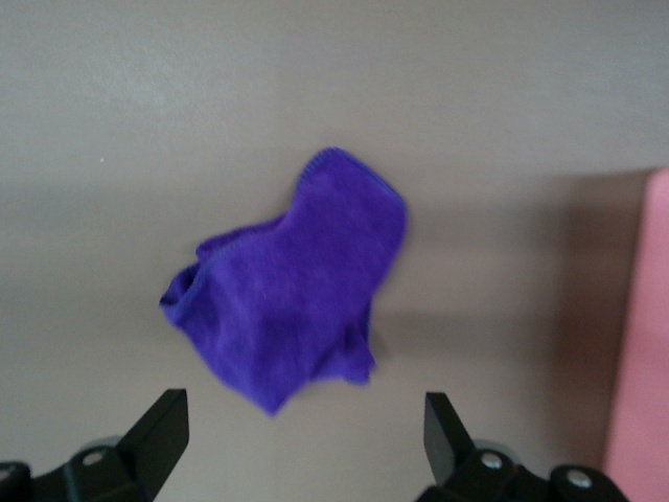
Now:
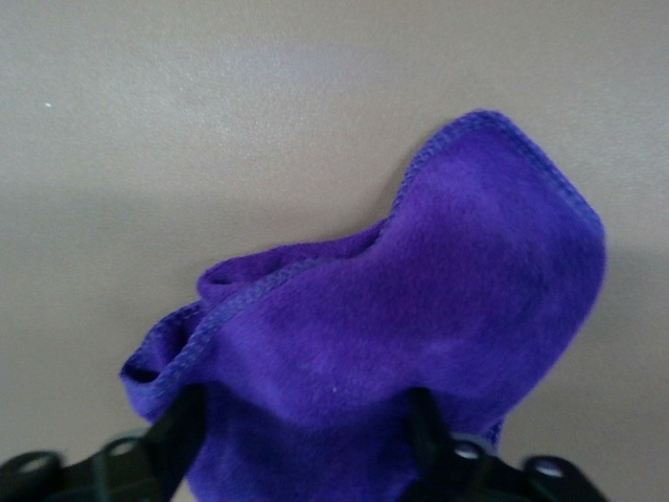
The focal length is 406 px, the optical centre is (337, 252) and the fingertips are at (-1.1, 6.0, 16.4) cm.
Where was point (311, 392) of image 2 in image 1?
[255, 300]
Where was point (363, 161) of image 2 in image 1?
[271, 177]
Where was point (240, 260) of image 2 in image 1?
[217, 237]
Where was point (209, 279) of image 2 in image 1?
[201, 248]
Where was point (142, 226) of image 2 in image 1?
[162, 220]
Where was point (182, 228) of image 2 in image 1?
[183, 220]
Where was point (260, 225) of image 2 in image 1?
[224, 216]
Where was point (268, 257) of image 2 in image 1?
[229, 234]
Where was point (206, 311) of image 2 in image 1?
[201, 265]
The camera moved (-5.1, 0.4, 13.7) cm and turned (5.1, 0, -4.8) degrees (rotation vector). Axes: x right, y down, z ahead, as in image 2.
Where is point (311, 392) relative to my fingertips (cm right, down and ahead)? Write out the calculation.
In image 1: (255, 300)
Lens distortion: small
Corrected for the turn = (255, 300) rotated by (-5.1, 0, 4.8) degrees = (249, 330)
Parallax in x = 249 - 311 = -62 px
Pixels from centre = 249 - 337 = -88 px
Depth = (focal length * move right - pixels from centre * move ahead) / parallax = (406 * (-5.1) - (-88) * 13.7) / (-62) = (-2070.6 - (-1205.6)) / (-62) = -865 / (-62) = 14.0 cm
Right of the camera = (x - centre x) * depth / focal length = (311 - 337) * 14.0 / 406 = -0.9 cm
Down from the camera = (y - centre y) * depth / focal length = (392 - 252) * 14.0 / 406 = 4.8 cm
Offset = (right, down, depth) - fingertips = (-0.9, 4.8, 14.0) - (-1.1, 6.0, 16.4) = (0.2, -1.2, -2.4) cm
Between the fingers? maybe
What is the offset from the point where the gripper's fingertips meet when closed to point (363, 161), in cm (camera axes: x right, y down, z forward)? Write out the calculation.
In image 1: (271, 177)
Lens distortion: small
Corrected for the turn = (271, 177) rotated by (-5.1, 0, 4.8) degrees = (277, 209)
Parallax in x = 277 - 363 = -86 px
Pixels from centre = 277 - 337 = -60 px
Depth = (focal length * move right - pixels from centre * move ahead) / parallax = (406 * (-5.1) - (-60) * 13.7) / (-86) = (-2070.6 - (-822)) / (-86) = -1248.6 / (-86) = 14.5 cm
Right of the camera = (x - centre x) * depth / focal length = (363 - 337) * 14.5 / 406 = 0.9 cm
Down from the camera = (y - centre y) * depth / focal length = (161 - 252) * 14.5 / 406 = -3.2 cm
Offset = (right, down, depth) - fingertips = (0.9, -3.2, 14.5) - (-1.1, 6.0, 16.4) = (2.0, -9.2, -1.9) cm
Between the fingers? no
